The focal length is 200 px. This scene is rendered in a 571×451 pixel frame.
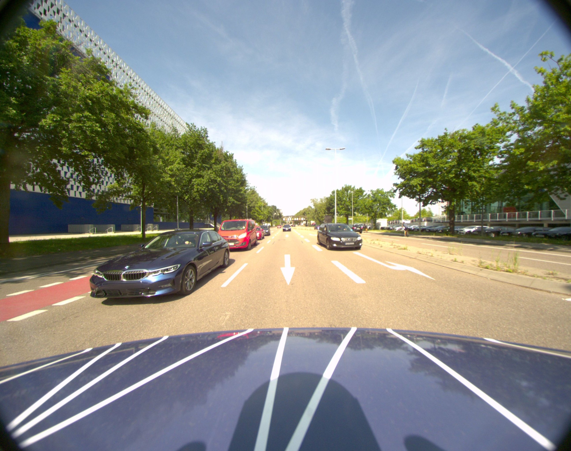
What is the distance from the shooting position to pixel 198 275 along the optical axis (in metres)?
5.00

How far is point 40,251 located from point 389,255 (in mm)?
19908

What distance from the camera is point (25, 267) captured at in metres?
8.56

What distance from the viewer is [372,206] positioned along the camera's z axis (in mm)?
40329

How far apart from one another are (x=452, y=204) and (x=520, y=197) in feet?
30.5

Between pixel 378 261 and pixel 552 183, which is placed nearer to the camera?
pixel 378 261

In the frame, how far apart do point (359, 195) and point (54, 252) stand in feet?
194

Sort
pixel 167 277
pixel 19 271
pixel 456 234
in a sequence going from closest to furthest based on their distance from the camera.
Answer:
pixel 167 277
pixel 19 271
pixel 456 234

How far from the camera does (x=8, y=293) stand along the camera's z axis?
5.55m

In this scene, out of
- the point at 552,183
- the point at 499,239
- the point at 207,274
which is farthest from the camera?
the point at 499,239

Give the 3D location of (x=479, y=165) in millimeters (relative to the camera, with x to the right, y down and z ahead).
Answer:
(19234, -6161, 19974)

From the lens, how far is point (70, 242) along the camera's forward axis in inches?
657

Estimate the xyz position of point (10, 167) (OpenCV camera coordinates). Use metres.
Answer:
(-13.91, -3.02, 10.09)

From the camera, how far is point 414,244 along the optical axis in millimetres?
15023

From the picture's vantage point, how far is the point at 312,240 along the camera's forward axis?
19014 millimetres

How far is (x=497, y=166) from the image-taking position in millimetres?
14981

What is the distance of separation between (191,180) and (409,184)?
26.4m

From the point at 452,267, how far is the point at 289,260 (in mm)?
5793

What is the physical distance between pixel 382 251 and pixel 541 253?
925 centimetres

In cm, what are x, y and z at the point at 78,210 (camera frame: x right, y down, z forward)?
(-2792, -231, 2687)

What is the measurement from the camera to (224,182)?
28.8 metres

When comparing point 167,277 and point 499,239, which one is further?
point 499,239

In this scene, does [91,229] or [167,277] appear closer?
[167,277]
